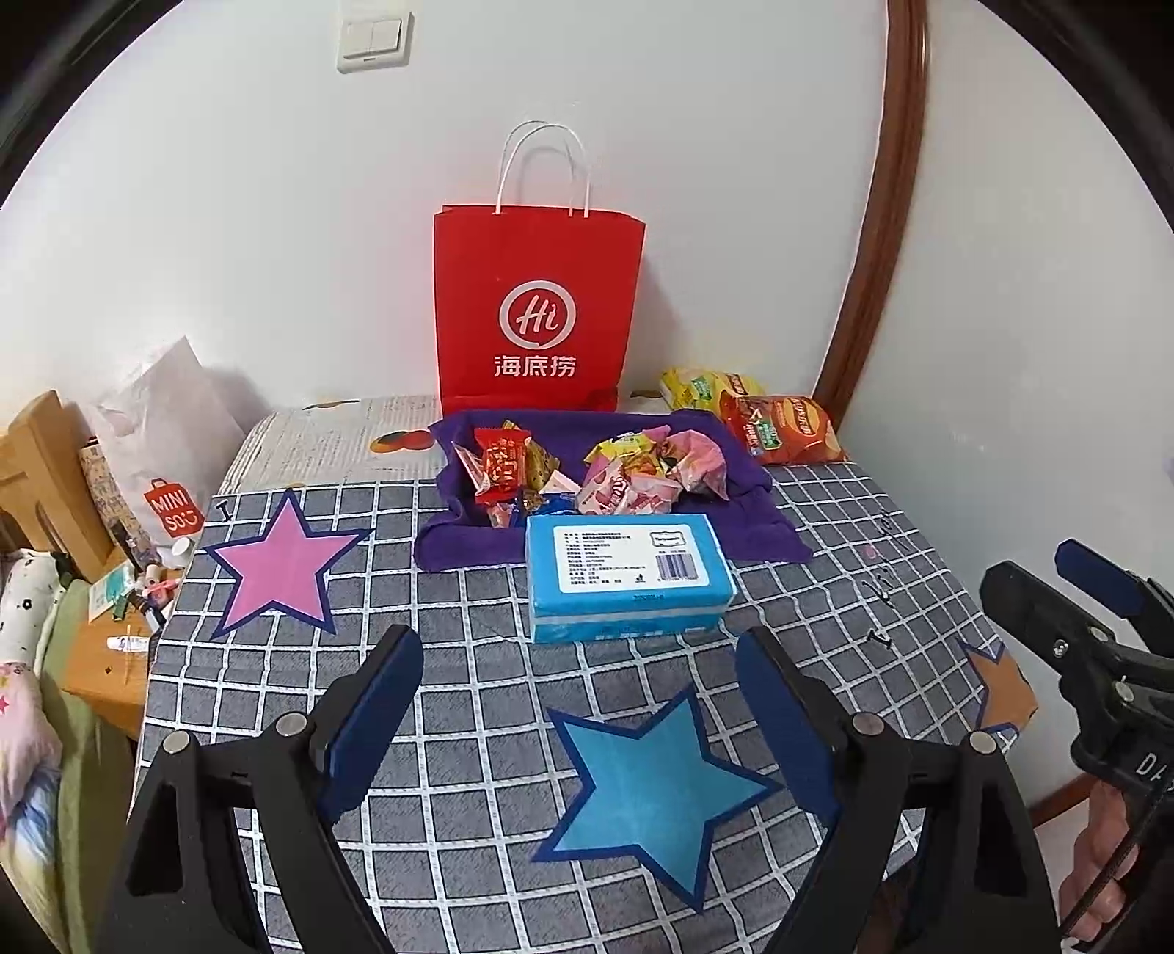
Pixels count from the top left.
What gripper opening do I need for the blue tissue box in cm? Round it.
I'd estimate 10 cm.
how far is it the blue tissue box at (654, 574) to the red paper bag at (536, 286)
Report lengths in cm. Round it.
The distance is about 32 cm.
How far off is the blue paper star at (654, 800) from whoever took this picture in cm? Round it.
Looks like 25 cm.
